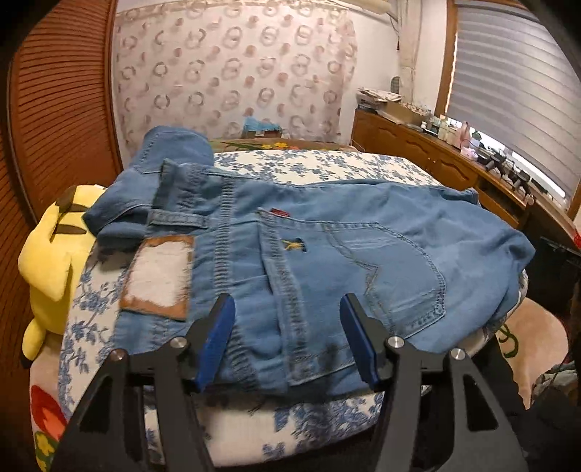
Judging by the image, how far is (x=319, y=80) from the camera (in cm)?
170.5

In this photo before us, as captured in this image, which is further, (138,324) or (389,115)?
(389,115)

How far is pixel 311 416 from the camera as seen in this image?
113 millimetres

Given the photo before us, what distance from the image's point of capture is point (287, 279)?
16.0 cm

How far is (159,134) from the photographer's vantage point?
0.30 m

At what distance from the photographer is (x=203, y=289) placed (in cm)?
14.4

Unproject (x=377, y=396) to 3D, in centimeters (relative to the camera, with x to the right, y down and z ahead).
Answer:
(6.4, 11.2, 12.3)

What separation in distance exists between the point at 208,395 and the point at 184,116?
6.987 ft

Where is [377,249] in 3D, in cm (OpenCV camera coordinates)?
(8.6, 0.8, 20.5)

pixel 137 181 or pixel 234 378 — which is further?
pixel 137 181

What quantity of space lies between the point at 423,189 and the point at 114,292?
473 mm

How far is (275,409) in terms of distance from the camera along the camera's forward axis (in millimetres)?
116

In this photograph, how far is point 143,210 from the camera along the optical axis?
0.18 meters

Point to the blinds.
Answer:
[515, 94]

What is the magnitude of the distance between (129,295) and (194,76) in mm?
2070

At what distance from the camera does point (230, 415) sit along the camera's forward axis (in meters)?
0.11

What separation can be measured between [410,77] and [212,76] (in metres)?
1.85

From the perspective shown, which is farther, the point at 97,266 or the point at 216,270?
the point at 97,266
